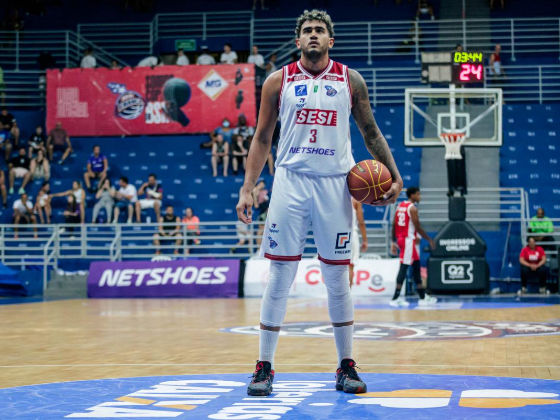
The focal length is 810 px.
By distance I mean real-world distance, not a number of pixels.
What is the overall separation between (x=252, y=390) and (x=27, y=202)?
1875 centimetres

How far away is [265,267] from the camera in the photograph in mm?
19085

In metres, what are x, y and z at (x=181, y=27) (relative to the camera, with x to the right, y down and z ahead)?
(-3.57, -6.62, 29.36)

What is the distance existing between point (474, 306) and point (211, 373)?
29.6 ft

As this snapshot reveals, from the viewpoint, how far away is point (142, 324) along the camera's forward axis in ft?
36.9

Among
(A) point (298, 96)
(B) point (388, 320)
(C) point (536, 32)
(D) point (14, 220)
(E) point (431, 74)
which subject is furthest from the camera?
(C) point (536, 32)

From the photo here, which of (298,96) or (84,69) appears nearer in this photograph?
(298,96)

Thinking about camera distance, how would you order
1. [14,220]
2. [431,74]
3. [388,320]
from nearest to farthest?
[388,320] < [431,74] < [14,220]

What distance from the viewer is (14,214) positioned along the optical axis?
22298 millimetres

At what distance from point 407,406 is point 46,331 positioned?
670 centimetres

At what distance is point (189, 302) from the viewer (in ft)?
56.6

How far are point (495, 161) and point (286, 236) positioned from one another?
20.2m

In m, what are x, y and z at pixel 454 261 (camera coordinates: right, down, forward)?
(3.81, 1.13, 17.77)

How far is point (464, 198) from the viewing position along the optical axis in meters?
17.8

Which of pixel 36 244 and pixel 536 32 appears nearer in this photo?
pixel 36 244

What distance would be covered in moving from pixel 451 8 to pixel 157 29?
34.5ft

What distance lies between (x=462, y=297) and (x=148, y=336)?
9.50m

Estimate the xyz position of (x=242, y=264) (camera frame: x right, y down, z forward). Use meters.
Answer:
(-0.91, 1.32, 19.46)

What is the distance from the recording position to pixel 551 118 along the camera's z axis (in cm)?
2545

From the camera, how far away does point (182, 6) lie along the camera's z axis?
3067cm

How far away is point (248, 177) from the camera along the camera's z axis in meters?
5.54

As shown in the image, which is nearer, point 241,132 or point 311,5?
point 241,132

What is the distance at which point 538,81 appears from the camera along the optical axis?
27004 mm
